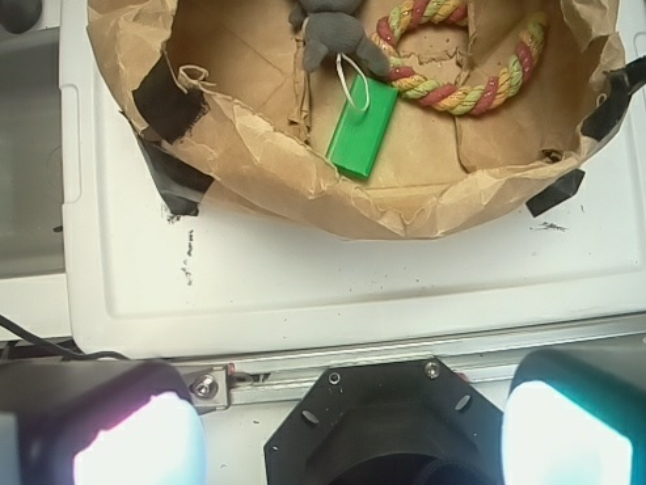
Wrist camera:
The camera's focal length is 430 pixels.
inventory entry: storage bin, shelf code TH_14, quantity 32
> What's the distance from my viewpoint to the paper bowl at 328,197?
About 0.160 m from the camera.
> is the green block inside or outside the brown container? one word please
inside
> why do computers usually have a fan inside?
the fan moves air through to keep the parts from overheating.
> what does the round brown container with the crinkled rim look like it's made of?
brown paper
> Can you tell me whether the spot at 264,409 or the spot at 387,422 is closer to the camera?
The spot at 387,422, I think.
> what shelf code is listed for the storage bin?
the storage bin's shelf code is TH_14.
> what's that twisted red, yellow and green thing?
it's a piece of thick, colourful twisted rope.
